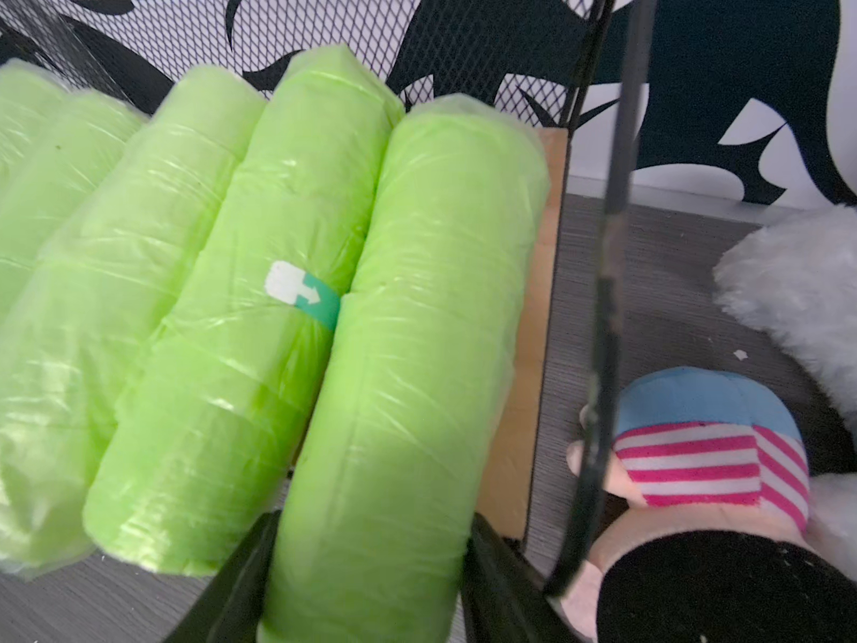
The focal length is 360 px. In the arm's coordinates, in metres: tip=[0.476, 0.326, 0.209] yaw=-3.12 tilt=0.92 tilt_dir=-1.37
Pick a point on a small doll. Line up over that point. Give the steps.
Small doll: pixel (689, 462)
Spot straight below the gripper: (379, 529)
Offset right in the image ≈ 0.135 m
Offset up in the image ≈ 0.025 m
Image right, in the arm's axes = (cos(yaw), sin(yaw)) = (cos(-3.12), sin(-3.12)) = (-1.000, -0.022)
Image up, in the arm's axes = (-sin(yaw), cos(yaw)) = (0.022, -1.000)
Move = offset right · image right + offset up · image up = 0.135 · (-1.000, -0.022) + 0.025 · (0.022, -1.000) = (-0.134, -0.028) m
New position = tip + move = (0.476, 0.326) + (-0.134, -0.028) = (0.342, 0.298) m
Distance to move = √((-0.134)² + (-0.028)²) = 0.137 m
Lined up before moving (within 0.02 m)? 0.137 ≥ 0.02, so no
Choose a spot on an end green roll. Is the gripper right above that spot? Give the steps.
End green roll: pixel (416, 345)
Spot straight below the gripper: (379, 529)
Offset right in the image ≈ 0.015 m
Offset up in the image ≈ 0.037 m
Image right, in the arm's axes = (cos(yaw), sin(yaw)) = (cos(-3.12), sin(-3.12)) = (-1.000, -0.022)
Image up, in the arm's axes = (-sin(yaw), cos(yaw)) = (0.022, -1.000)
Move = offset right · image right + offset up · image up = 0.015 · (-1.000, -0.022) + 0.037 · (0.022, -1.000) = (-0.014, -0.037) m
New position = tip + move = (0.476, 0.326) + (-0.014, -0.037) = (0.462, 0.289) m
Distance to move = √((-0.014)² + (-0.037)²) = 0.040 m
Lined up (within 0.02 m)? 0.040 ≥ 0.02, so no
